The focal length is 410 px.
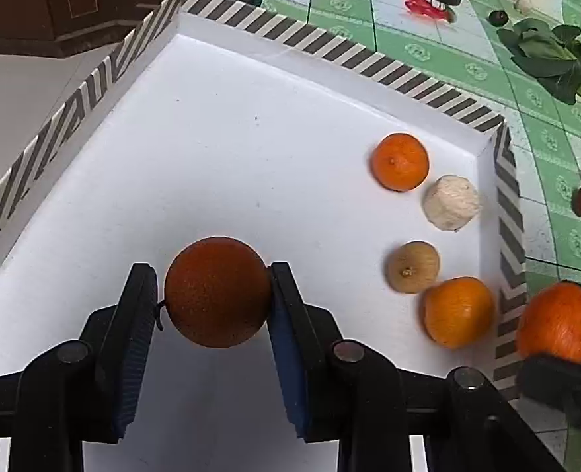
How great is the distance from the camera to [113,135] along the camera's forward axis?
0.186m

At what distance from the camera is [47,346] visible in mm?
137

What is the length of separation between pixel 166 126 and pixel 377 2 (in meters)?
0.266

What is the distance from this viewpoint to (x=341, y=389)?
7.9 centimetres

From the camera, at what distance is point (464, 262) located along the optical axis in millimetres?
212

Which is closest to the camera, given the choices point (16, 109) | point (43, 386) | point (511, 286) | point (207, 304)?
point (43, 386)

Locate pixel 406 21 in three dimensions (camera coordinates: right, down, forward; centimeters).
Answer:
(11.7, -19.1, 33.2)

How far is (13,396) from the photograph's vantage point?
6.4 centimetres

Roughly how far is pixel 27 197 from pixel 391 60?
0.207 metres

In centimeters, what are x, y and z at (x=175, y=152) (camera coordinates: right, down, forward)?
(-5.7, -4.1, 19.3)

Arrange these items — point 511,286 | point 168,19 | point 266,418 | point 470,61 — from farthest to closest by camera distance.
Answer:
point 470,61 → point 168,19 → point 511,286 → point 266,418

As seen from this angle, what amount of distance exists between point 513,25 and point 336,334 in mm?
486

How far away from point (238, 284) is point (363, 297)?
0.310 ft

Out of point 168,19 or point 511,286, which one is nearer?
point 511,286

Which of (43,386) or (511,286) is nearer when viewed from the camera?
(43,386)

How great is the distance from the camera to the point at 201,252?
108mm

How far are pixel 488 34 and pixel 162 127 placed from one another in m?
0.367

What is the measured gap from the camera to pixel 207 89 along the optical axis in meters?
0.218

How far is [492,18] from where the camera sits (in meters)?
0.373

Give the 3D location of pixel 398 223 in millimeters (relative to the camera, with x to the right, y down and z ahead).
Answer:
(57, -5, 211)

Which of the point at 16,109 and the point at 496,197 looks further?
the point at 16,109

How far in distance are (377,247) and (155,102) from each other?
0.140m

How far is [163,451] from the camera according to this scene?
134mm
